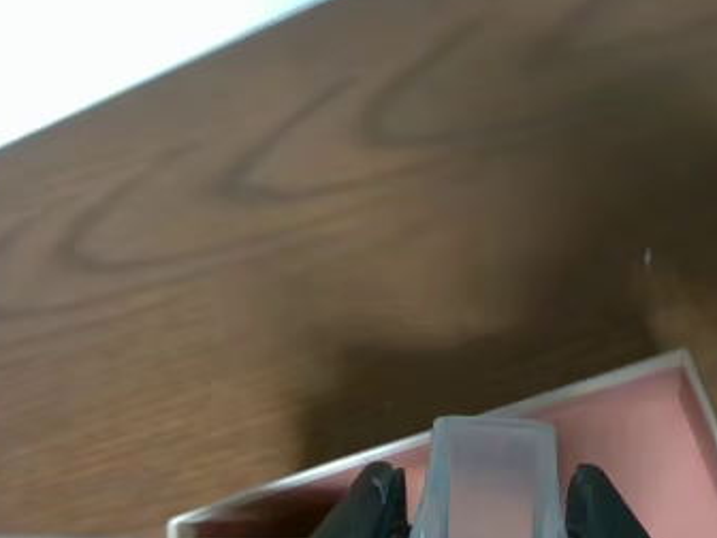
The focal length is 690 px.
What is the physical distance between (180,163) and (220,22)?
9.0cm

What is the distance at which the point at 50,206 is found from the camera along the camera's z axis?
1.544 feet

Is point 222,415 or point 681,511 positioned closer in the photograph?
point 681,511

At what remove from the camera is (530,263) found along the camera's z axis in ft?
1.083

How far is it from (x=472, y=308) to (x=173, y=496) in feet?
0.581

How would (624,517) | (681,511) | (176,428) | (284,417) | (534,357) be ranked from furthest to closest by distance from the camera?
(176,428)
(284,417)
(534,357)
(681,511)
(624,517)

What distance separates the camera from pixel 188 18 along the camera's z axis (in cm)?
43.4

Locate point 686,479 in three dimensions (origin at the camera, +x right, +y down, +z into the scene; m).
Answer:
(0.136, 0.088, 0.269)

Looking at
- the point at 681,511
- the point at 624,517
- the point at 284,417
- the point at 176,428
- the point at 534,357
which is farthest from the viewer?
the point at 176,428

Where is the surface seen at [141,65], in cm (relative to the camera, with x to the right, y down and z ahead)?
(-13.2, -12.8, 46.2)

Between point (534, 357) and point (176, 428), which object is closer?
point (534, 357)

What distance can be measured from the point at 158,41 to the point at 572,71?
25.2cm

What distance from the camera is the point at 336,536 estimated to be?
70 mm

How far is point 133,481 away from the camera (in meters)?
0.379

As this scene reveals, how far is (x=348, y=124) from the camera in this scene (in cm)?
40.1

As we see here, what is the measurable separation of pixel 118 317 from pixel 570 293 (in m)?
0.254

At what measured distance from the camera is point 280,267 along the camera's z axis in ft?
1.267

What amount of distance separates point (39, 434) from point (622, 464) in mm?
313

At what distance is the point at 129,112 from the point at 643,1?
1.057ft

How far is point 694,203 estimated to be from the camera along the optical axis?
0.306m

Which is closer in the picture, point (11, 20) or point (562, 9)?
point (562, 9)

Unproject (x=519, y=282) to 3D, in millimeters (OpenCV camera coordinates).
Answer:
(79, 7, 329)

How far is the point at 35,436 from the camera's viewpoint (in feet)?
1.356
